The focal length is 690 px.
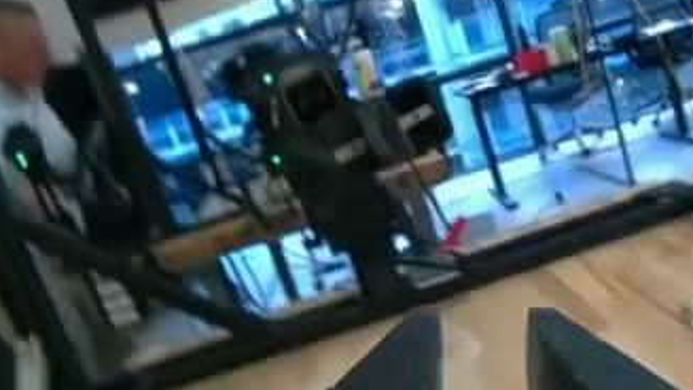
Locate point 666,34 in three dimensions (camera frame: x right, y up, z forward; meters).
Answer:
(2.107, 1.058, 4.349)

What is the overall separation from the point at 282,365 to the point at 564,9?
4142 millimetres

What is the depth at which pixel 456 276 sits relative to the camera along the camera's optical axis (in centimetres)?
76.0

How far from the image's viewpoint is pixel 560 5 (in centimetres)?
435.3

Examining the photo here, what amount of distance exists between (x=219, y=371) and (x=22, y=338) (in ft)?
0.67

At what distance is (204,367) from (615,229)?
0.49 m

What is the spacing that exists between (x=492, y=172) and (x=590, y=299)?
153.10 inches

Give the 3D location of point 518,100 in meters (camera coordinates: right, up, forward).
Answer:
(1.116, 0.610, 4.386)

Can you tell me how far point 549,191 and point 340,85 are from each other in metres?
3.46

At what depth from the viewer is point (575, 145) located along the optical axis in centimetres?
441.7

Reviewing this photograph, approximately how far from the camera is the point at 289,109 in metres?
0.60

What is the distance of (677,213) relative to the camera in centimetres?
74.9

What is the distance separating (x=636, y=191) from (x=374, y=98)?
413 millimetres

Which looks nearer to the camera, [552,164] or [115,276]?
[115,276]

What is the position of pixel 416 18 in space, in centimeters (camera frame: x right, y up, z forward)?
(45.2, 110.9, 435.9)

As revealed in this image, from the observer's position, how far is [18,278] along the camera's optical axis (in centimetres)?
75.3

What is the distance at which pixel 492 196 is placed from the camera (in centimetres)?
414.3

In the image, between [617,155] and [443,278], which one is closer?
[443,278]

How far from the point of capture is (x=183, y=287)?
795 mm

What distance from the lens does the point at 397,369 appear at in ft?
0.27
